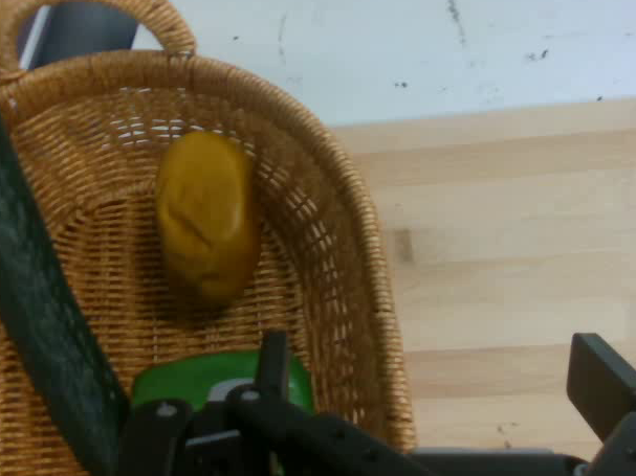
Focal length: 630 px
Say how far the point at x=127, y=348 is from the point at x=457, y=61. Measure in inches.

10.6 inches.

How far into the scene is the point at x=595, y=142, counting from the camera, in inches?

14.2 inches.

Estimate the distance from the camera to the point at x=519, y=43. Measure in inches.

16.1 inches.

